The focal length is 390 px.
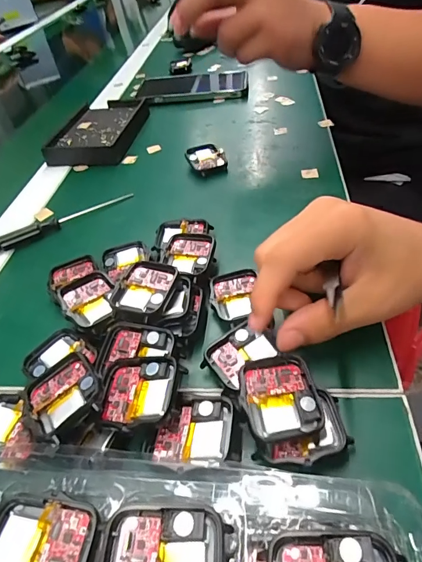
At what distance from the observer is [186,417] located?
0.674 feet

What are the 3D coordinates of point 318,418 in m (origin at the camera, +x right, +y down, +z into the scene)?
(0.052, 0.066, 0.193)

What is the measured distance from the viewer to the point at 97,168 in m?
0.44

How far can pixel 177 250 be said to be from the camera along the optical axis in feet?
0.97

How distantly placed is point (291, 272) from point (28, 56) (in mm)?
948

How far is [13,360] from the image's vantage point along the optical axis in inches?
10.50

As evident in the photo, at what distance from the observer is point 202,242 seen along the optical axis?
297 millimetres

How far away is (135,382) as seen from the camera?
21.4 cm

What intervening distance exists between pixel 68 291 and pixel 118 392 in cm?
9.5

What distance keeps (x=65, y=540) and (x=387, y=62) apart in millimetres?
431

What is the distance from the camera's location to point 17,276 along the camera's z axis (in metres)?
0.33

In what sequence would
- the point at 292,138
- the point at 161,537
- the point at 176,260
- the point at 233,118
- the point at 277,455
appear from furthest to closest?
the point at 233,118 > the point at 292,138 > the point at 176,260 > the point at 277,455 > the point at 161,537

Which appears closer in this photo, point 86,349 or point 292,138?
point 86,349

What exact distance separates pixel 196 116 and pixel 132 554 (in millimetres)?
474

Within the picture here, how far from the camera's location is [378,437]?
20.0cm

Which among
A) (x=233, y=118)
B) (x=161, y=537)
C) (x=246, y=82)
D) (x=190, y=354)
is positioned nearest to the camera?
(x=161, y=537)

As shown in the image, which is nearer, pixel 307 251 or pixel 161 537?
pixel 161 537

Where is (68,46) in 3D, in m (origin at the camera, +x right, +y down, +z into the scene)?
(-0.651, -1.079, 1.727)

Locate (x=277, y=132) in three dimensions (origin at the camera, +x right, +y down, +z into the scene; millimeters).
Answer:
(77, -174, 438)

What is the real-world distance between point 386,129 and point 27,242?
0.51m

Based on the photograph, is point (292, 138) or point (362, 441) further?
point (292, 138)

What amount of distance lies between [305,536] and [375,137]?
0.56 meters

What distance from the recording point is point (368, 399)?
0.697 ft
